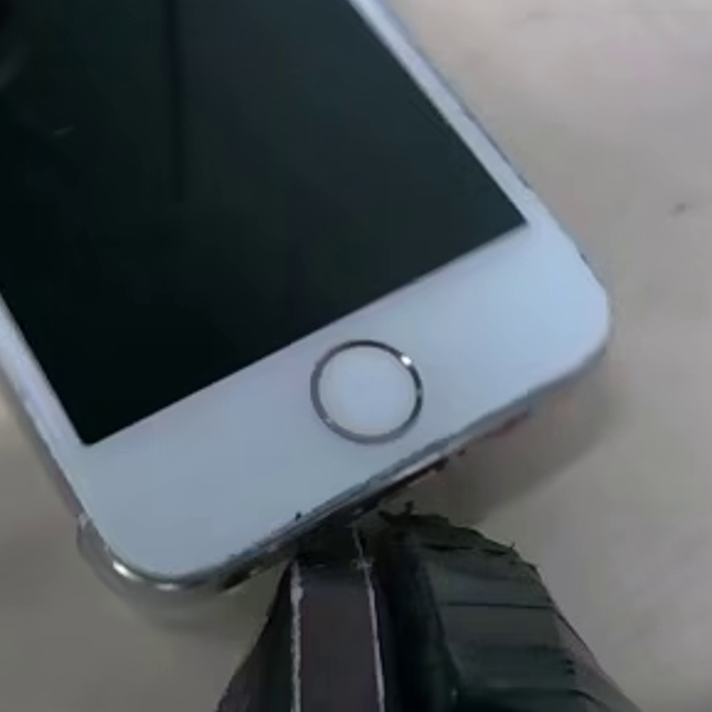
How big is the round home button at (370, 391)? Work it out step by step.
Physical size ~ 1.1 cm
Edges: (311, 391), (422, 391)
Size in the image = 422 - 311 = 111 px
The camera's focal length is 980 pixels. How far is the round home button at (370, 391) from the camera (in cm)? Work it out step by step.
Depth = focal length * physical size / size in the image = 980 * 1.1 / 111 = 9.7 cm
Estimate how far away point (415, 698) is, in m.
0.068
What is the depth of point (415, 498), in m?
0.102
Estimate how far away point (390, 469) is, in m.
0.092
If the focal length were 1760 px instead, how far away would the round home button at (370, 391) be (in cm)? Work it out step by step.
Depth = focal length * physical size / size in the image = 1760 * 1.1 / 111 = 17.4 cm
